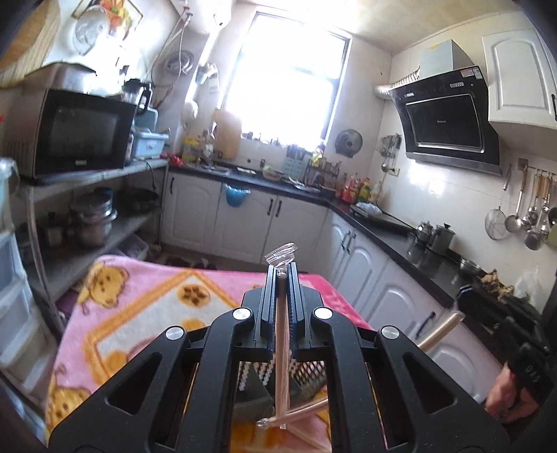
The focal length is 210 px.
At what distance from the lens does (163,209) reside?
146.7 centimetres

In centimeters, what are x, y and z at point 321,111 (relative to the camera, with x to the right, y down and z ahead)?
(45.4, -117.1, 202.9)

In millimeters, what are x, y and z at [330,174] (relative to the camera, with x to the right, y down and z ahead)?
(512, -470, 2025)

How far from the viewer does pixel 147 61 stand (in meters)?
1.01

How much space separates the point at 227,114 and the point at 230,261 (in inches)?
52.47

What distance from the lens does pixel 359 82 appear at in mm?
1858

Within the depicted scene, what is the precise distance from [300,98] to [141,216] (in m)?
1.85

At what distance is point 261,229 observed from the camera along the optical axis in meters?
1.63

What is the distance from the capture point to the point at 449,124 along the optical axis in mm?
890

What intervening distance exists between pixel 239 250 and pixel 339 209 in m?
0.83

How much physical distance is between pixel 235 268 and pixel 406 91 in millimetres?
1884

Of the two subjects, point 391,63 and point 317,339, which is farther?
point 391,63

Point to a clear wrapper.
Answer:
[282,335]

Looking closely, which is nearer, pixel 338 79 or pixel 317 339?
pixel 317 339

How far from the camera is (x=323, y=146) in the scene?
6.712 feet

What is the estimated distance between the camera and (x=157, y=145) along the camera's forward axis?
1.20 m

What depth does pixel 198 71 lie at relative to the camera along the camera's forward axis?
1.46 m

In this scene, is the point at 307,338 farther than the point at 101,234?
No
